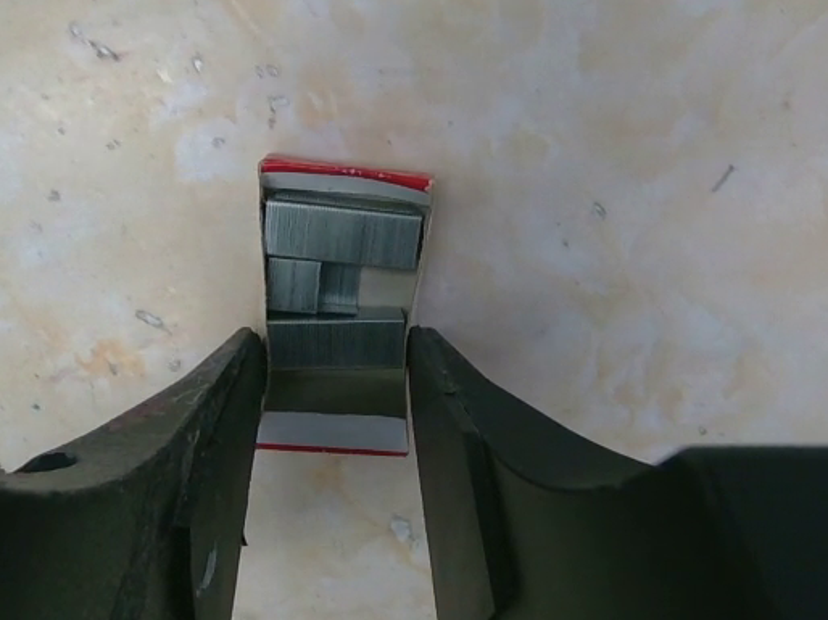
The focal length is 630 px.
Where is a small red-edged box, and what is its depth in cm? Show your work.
Pixel: (345, 226)
Edge pixels: (331, 451), (347, 165)
Apparent size = sqrt((347 - 331)**2 + (451 - 165)**2) = 286 px
Actual size ~ 6.7 cm
Distance from the camera = focal length * actual size / apparent size = 630 * 6.7 / 286 = 14.8 cm
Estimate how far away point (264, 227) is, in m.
0.138
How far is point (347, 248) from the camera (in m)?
0.138
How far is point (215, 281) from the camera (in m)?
0.147
